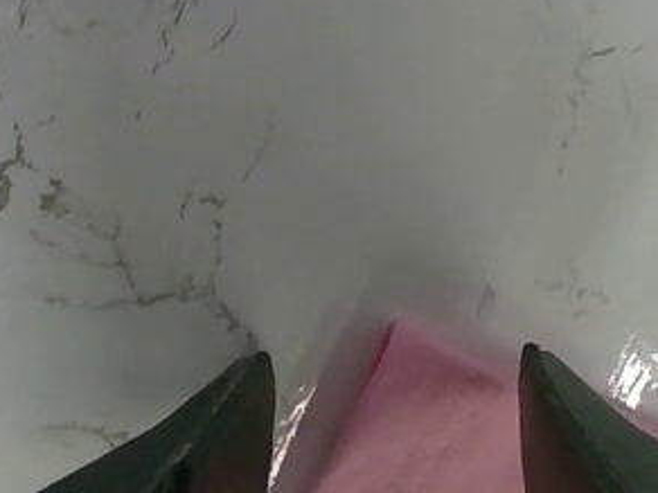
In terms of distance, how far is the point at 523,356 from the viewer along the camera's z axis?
15.2cm

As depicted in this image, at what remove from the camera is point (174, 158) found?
0.461ft

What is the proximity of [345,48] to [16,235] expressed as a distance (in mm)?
58

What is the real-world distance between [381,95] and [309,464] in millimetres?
68

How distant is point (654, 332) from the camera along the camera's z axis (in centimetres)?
17.1

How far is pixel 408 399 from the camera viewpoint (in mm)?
162

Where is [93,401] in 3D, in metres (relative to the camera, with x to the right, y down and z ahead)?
(-0.039, 0.026, 0.149)

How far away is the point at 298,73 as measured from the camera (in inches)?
5.54

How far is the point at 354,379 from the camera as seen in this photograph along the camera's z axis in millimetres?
159

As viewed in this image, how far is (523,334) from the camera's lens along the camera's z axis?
0.539ft

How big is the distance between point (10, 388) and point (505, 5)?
0.334 ft

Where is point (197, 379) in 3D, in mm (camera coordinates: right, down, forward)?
(-22, 23, 152)

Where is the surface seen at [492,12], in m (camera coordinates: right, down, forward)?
(0.027, -0.039, 0.145)

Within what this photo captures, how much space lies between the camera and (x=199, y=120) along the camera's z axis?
140mm

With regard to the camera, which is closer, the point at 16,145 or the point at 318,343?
the point at 16,145

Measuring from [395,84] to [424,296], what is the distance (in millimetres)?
38

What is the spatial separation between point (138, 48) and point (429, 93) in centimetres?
4.7

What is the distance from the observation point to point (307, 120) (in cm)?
14.3

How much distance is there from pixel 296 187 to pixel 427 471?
2.44 inches
